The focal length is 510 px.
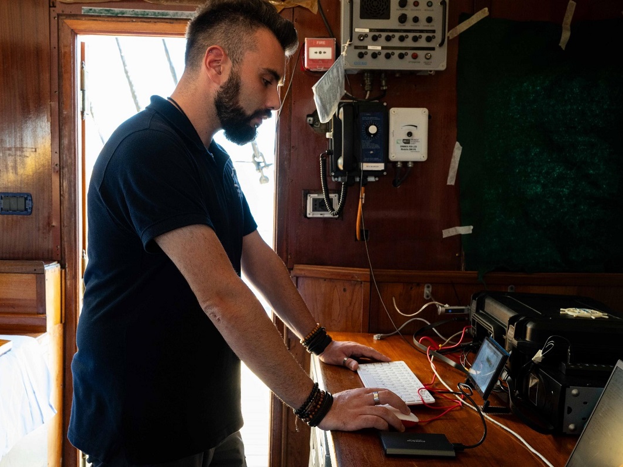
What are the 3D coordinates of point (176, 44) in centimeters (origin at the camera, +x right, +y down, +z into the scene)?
(-130, -182, 488)

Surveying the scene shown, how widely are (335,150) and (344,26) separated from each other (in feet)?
1.75

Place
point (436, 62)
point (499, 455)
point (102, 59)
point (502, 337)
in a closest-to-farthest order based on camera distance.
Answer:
point (499, 455)
point (502, 337)
point (436, 62)
point (102, 59)

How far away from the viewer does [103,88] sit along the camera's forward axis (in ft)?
14.9

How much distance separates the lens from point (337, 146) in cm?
225

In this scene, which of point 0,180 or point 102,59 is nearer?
point 0,180

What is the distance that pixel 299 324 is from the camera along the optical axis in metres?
1.68

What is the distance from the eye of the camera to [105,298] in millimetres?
1220

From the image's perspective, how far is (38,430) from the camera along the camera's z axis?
2.25 meters

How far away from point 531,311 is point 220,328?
102 centimetres

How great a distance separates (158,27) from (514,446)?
220 cm

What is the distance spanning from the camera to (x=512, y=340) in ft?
4.95

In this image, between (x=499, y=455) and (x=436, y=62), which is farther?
(x=436, y=62)

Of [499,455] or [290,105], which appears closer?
[499,455]

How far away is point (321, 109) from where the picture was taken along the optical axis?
226 centimetres

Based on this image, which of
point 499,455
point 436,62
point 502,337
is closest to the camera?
point 499,455

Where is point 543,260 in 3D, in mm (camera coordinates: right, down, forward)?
(1073, 125, 2388)

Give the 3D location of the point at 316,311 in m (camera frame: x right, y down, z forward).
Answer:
(0.02, 0.36, 2.36)

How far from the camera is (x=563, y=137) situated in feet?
7.77

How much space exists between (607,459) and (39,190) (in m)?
2.41

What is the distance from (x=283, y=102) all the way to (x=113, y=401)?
1.58m

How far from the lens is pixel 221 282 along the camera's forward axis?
1087 mm

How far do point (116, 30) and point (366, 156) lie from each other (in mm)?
1313
